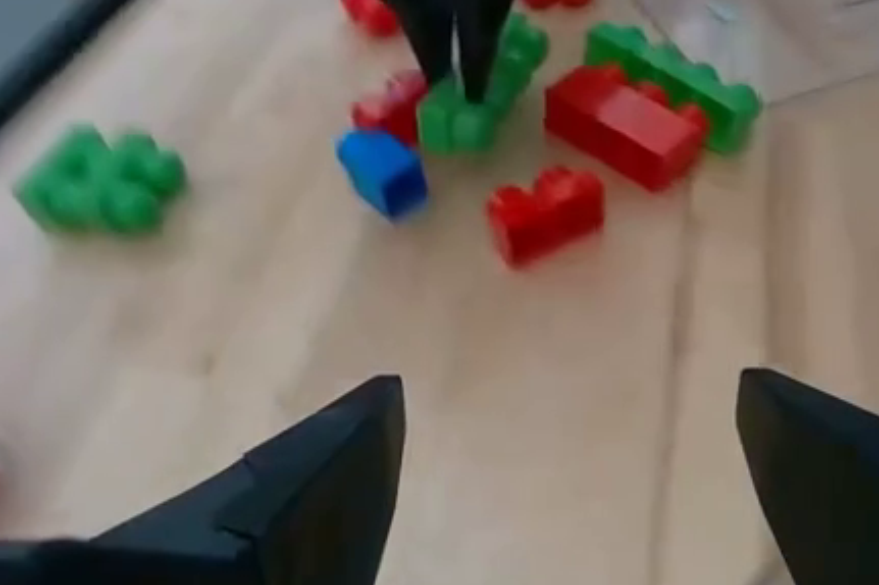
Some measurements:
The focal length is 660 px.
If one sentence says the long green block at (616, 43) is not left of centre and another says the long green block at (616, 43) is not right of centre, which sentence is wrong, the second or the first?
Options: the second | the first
the second
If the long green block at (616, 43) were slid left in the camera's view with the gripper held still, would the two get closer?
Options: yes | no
yes
